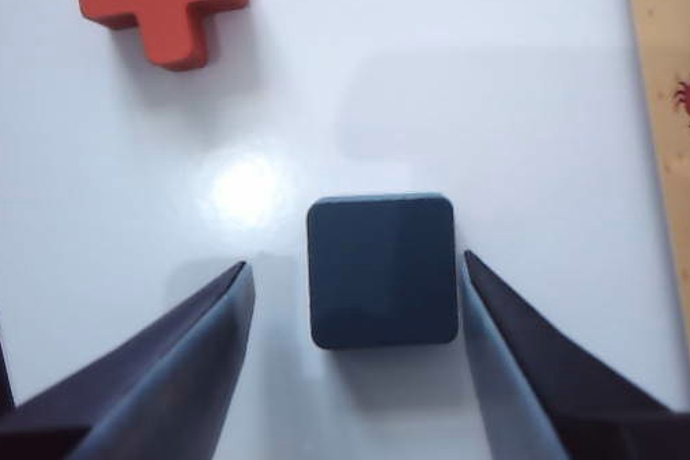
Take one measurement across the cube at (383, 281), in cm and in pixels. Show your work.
Real size ≈ 3.6 cm
Edge pixels: (380, 195), (386, 347)
Apparent size = √((386 - 380)² + (347 - 195)²) = 152 px
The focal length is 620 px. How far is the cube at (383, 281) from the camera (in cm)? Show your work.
Depth = focal length × real size / apparent size = 620 × 3.6 / 152 = 14.7 cm
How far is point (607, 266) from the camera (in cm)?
15.5
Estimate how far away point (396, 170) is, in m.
0.157
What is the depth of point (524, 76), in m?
0.156
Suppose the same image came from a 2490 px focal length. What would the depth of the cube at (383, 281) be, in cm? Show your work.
Depth = focal length × real size / apparent size = 2490 × 3.6 / 152 = 59.0 cm
